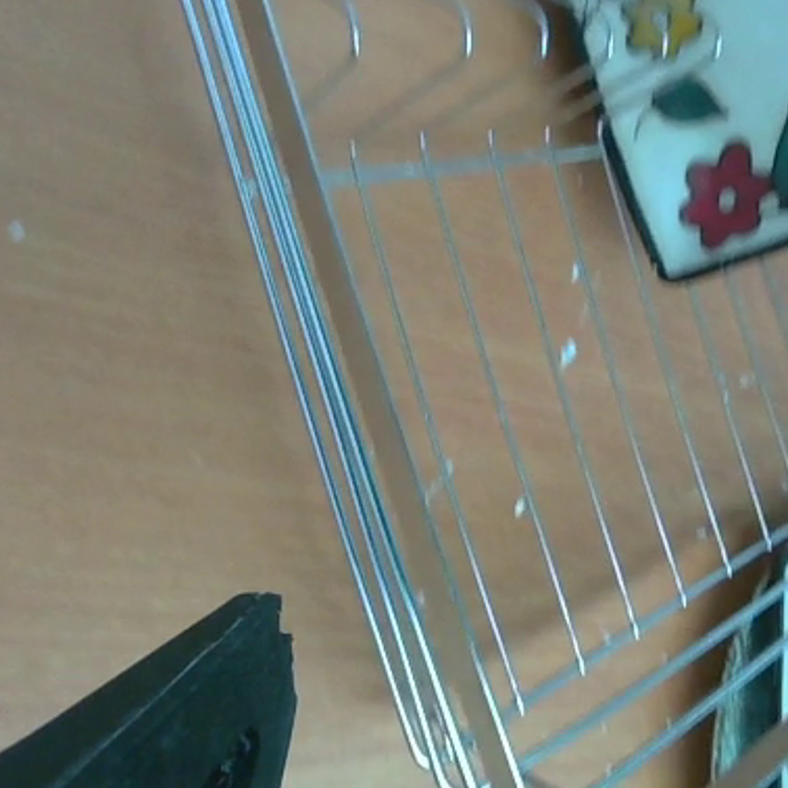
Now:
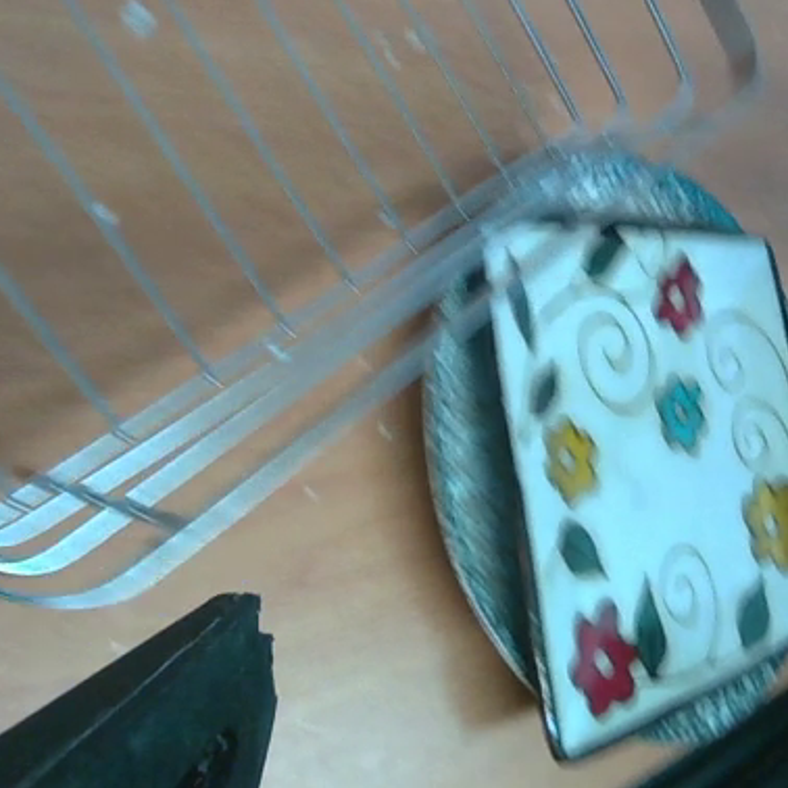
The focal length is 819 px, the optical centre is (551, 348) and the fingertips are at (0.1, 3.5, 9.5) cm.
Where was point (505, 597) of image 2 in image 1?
out of view
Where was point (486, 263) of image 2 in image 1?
[783, 595]
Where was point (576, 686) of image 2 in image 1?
out of view
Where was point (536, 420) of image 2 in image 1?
out of view
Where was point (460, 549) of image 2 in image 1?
out of view
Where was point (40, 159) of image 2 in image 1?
[504, 458]
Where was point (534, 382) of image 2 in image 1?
out of view
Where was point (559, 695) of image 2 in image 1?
out of view
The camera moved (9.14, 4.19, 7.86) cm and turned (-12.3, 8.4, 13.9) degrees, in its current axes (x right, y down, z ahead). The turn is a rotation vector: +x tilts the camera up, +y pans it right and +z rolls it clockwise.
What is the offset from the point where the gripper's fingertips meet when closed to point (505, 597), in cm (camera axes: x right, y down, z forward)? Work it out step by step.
Match in image 1: out of view, so can't triangulate
Estimated depth ≈ 31.5 cm
Right of the camera = (x − centre x) × depth ÷ focal length = (505 − 551) × 31.5 ÷ 819 = -1.8 cm
Down from the camera = (y − centre y) × depth ÷ focal length = (597 − 348) × 31.5 ÷ 819 = 9.6 cm
Offset = (right, down, depth) − fingertips = (-1.8, 9.6, 31.5) − (0.1, 3.5, 9.5) = (-1.9, 6.1, 22.0) cm
Between the fingers? no
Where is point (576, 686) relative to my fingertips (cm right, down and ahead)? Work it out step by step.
Match in image 1: out of view, so can't triangulate
Estimated depth ≈ 31.1 cm
Right of the camera = (x − centre x) × depth ÷ focal length = (576 − 551) × 31.1 ÷ 819 = 0.9 cm
Down from the camera = (y − centre y) × depth ÷ focal length = (686 − 348) × 31.1 ÷ 819 = 12.8 cm
Offset = (right, down, depth) − fingertips = (0.9, 12.8, 31.1) − (0.1, 3.5, 9.5) = (0.8, 9.3, 21.6) cm
Between the fingers? no
